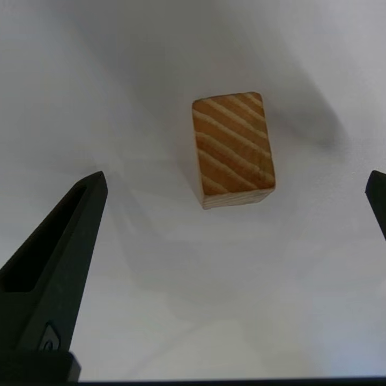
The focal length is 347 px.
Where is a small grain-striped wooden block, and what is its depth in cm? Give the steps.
Location: (232, 147)
Endpoints: (197, 154), (270, 145)
Apparent span = √((270 - 197)² + (154 - 145)²) = 74 px
True span ≈ 2.5 cm
Depth = focal length · true span / apparent span = 347 · 2.5 / 74 = 11.7 cm
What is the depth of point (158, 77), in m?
0.12
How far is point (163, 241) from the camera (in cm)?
15.7
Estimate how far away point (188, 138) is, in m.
0.13
